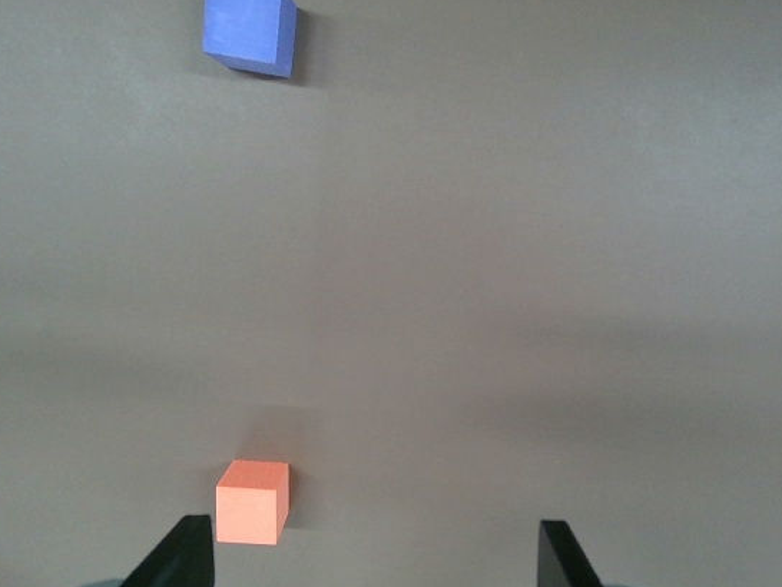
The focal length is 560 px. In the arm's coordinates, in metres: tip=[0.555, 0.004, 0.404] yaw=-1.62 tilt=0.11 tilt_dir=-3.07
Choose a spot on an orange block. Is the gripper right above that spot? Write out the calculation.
Orange block: pixel (252, 490)
Going straight down, the gripper lands at: (397, 298)
Error right in the picture ~ -0.144 m
Error up in the picture ~ -0.181 m
Picture right, in the arm's axes = (cos(yaw), sin(yaw)) = (cos(-1.62), sin(-1.62)) = (-0.049, -0.999)
Picture up, in the arm's axes = (-sin(yaw), cos(yaw)) = (0.999, -0.049)
Move = error right * picture right + error up * picture up = -0.144 * (-0.049, -0.999) + (-0.181) * (0.999, -0.049) = (-0.174, 0.153) m
New position = tip + move = (0.555, 0.004) + (-0.174, 0.153) = (0.381, 0.157) m
Distance to move = sqrt((-0.174)**2 + 0.153**2) = 0.232 m
Lined up (within 0.02 m)? 0.232 >= 0.02, so no
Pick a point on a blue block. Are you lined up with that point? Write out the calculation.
Blue block: pixel (249, 17)
Going straight down, the gripper lands at: (397, 298)
Error right in the picture ~ -0.114 m
Error up in the picture ~ 0.241 m
Picture right, in the arm's axes = (cos(yaw), sin(yaw)) = (cos(-1.62), sin(-1.62)) = (-0.049, -0.999)
Picture up, in the arm's axes = (-sin(yaw), cos(yaw)) = (0.999, -0.049)
Move = error right * picture right + error up * picture up = -0.114 * (-0.049, -0.999) + 0.241 * (0.999, -0.049) = (0.246, 0.102) m
New position = tip + move = (0.555, 0.004) + (0.246, 0.102) = (0.801, 0.106) m
Distance to move = sqrt(0.246**2 + 0.102**2) = 0.266 m
Lined up (within 0.02 m)? 0.266 >= 0.02, so no
